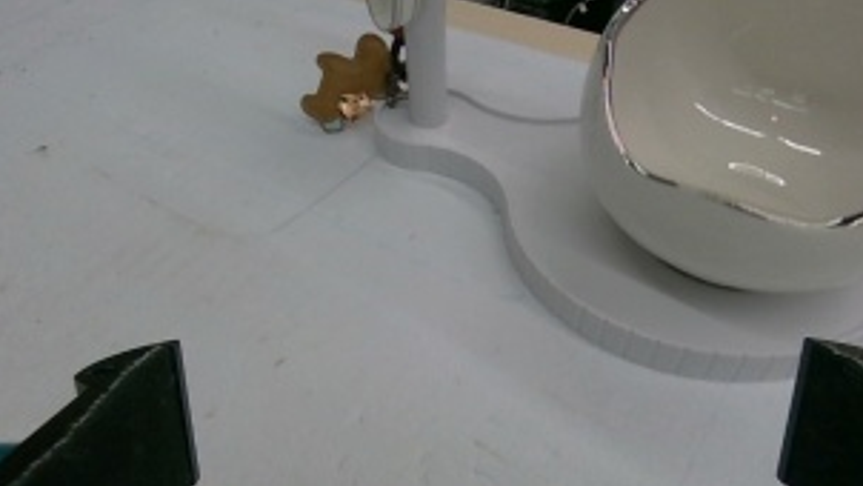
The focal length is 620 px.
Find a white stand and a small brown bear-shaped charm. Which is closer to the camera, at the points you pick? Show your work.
White stand: pixel (690, 330), depth ≈ 23.1 cm
Small brown bear-shaped charm: pixel (355, 75), depth ≈ 33.6 cm
Comparison: 23.1 < 33.6
Answer: white stand
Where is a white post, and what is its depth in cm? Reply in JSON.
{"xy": [427, 30], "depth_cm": 29.2}
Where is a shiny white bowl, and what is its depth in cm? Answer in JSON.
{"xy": [804, 121], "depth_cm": 25.3}
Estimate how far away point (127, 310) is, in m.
0.265
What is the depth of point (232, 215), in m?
0.302
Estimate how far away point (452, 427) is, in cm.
22.2
